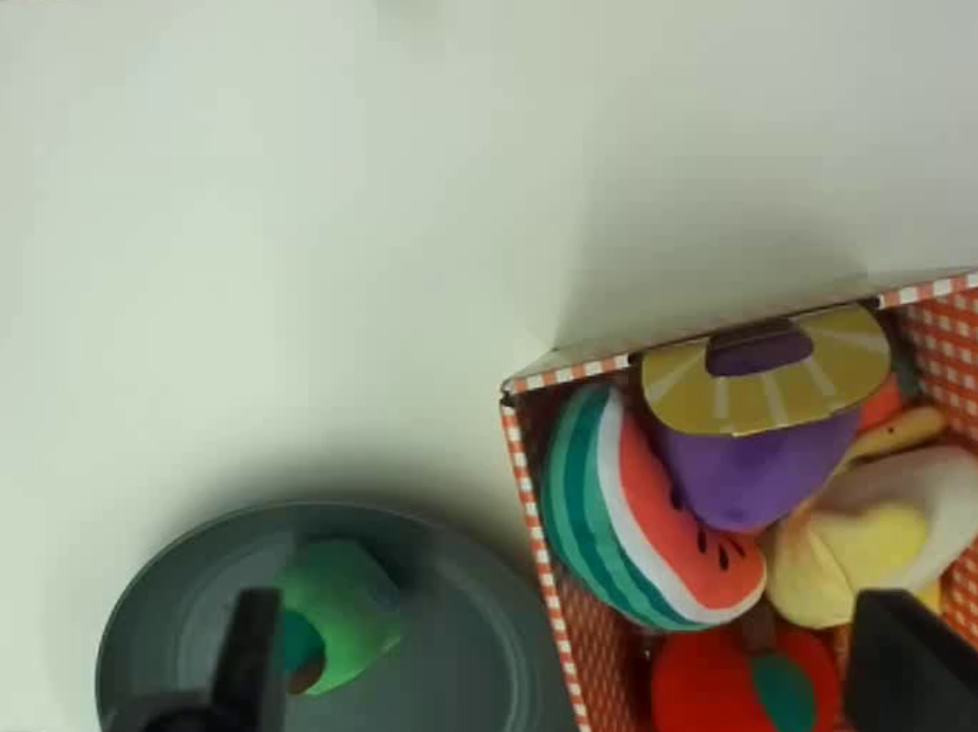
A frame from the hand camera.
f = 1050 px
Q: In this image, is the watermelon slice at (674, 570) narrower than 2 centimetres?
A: No
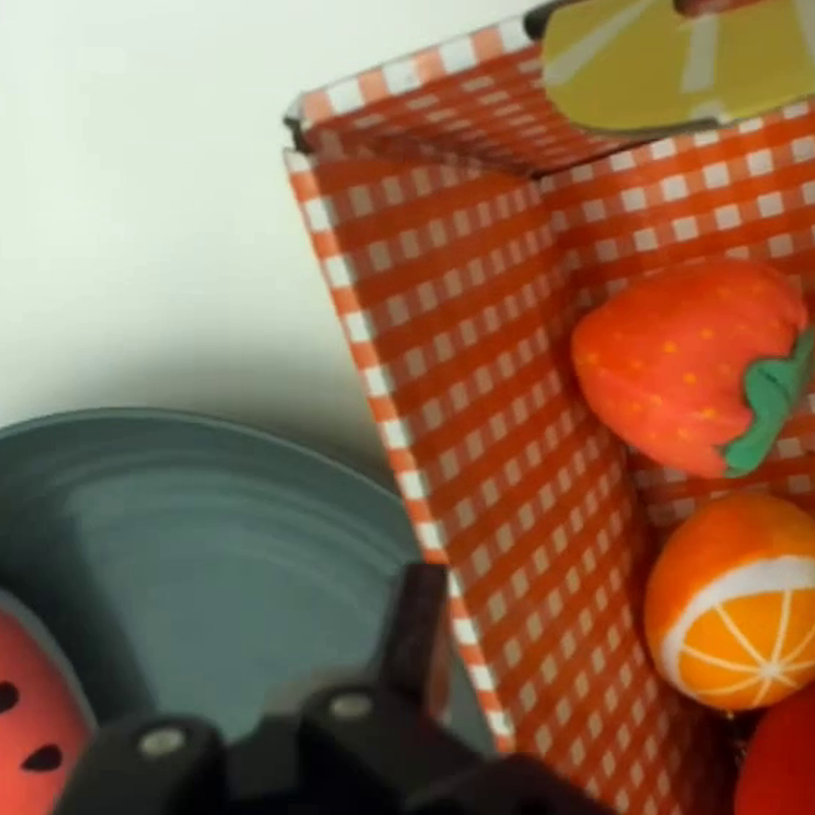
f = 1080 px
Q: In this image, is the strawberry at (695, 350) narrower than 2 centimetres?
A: No
